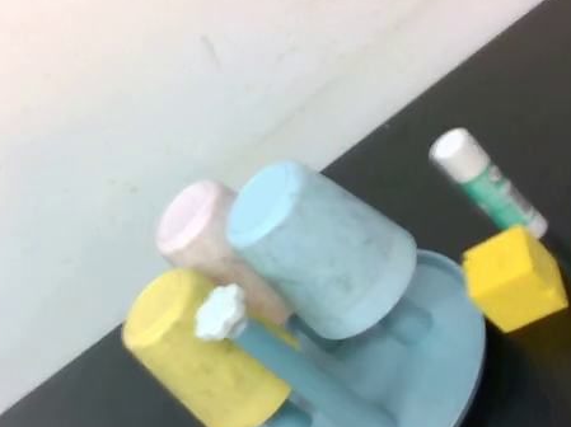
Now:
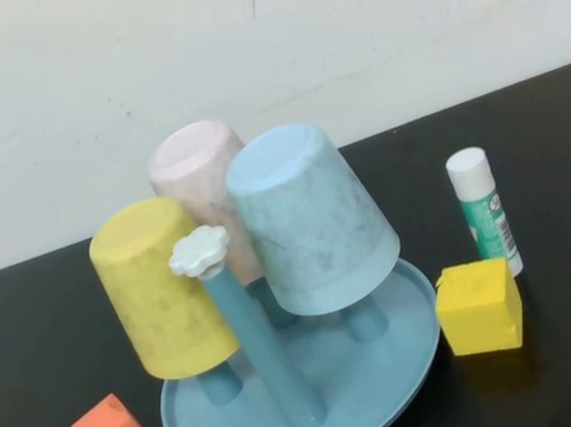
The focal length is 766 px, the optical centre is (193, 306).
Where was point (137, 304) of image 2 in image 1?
[182, 377]
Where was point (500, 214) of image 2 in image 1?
[503, 182]
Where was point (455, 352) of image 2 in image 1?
[504, 330]
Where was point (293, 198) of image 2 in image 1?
[292, 236]
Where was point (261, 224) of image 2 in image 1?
[271, 268]
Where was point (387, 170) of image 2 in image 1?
[391, 165]
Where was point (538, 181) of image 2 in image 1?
[538, 132]
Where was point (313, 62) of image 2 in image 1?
[288, 87]
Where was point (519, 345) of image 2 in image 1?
[565, 305]
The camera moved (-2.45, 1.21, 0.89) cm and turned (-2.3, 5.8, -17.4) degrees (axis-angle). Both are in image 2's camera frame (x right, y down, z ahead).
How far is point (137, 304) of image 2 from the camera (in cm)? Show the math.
In image 1: (182, 377)
Lens distortion: small
Without the rotation = (182, 377) rotated by (2.3, -5.8, 17.4) degrees = (89, 329)
Disparity in x = 89 − 137 = -48 px
Pixels from centre = 89 − 193 = -104 px
Depth = (focal length × move right − pixels from centre × move ahead) ÷ disparity = (766 × (-2.45) − (-104) × 0.89) ÷ (-48) = (-1876.7 − (-92.56)) ÷ (-48) = -1784.14 ÷ (-48) = 37.2 cm
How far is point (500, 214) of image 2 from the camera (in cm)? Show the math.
In image 1: (503, 182)
Lens distortion: small
Without the rotation = (503, 182) rotated by (2.3, -5.8, 17.4) degrees = (445, 240)
Disparity in x = 445 − 500 = -55 px
Pixels from centre = 445 − 193 = 252 px
Depth = (focal length × move right − pixels from centre × move ahead) ÷ disparity = (766 × (-2.45) − 252 × 0.89) ÷ (-55) = (-1876.7 − 224.28) ÷ (-55) = -2100.98 ÷ (-55) = 38.2 cm
